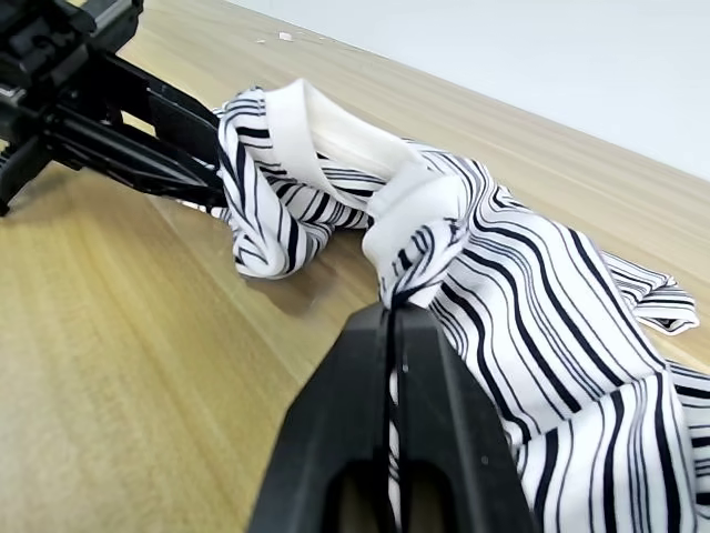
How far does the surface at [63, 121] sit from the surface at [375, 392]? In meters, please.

0.21 meters

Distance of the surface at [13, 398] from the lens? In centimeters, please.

14 centimeters

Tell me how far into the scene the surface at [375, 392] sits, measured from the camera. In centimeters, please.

6 centimeters

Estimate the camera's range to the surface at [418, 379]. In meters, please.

0.06 meters

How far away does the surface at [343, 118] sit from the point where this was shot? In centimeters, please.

16 centimeters

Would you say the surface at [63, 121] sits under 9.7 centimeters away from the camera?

Nope

